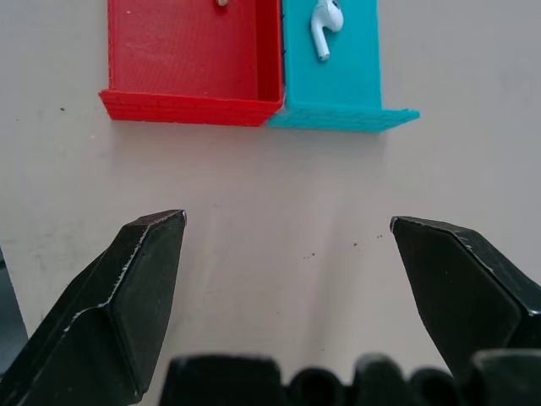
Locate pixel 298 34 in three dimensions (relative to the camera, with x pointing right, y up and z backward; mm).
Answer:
(16, 87, -173)

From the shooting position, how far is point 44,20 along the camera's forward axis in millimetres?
139

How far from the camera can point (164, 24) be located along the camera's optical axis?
15.3 centimetres

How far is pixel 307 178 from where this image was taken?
17.4 cm

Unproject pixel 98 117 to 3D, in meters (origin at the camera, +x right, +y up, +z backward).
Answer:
(-0.073, 0.037, -0.144)

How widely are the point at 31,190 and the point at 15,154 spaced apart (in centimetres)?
1.6

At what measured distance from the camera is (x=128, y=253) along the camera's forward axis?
2.65 inches

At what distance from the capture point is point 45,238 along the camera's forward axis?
0.449 feet

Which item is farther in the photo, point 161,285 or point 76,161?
point 76,161

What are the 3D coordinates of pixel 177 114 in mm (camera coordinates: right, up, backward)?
(-39, 38, -143)

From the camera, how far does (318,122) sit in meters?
0.16

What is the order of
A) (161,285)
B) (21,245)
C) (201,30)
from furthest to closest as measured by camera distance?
1. (201,30)
2. (21,245)
3. (161,285)

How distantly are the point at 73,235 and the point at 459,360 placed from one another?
0.14 meters

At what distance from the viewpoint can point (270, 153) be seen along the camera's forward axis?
16.8cm

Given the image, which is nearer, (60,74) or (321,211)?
(60,74)

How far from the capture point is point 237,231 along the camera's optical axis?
6.36 inches

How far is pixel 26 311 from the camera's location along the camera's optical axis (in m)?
0.13

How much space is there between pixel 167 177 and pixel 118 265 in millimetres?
92

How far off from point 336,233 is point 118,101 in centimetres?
12.0

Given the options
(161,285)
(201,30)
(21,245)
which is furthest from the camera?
(201,30)

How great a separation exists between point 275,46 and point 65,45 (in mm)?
90

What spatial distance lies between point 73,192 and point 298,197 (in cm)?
10.3

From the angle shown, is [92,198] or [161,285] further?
[92,198]
